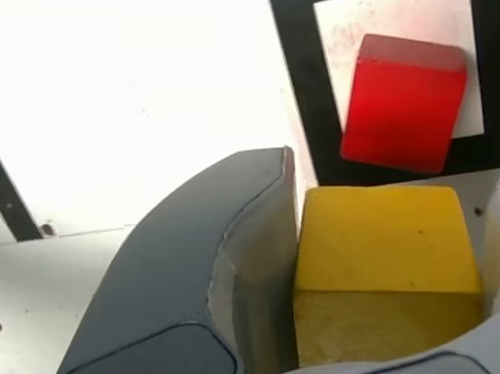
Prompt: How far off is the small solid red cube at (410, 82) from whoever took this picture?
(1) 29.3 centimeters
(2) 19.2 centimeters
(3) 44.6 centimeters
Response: (2)

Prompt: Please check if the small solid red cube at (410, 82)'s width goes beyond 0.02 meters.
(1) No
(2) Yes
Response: (2)

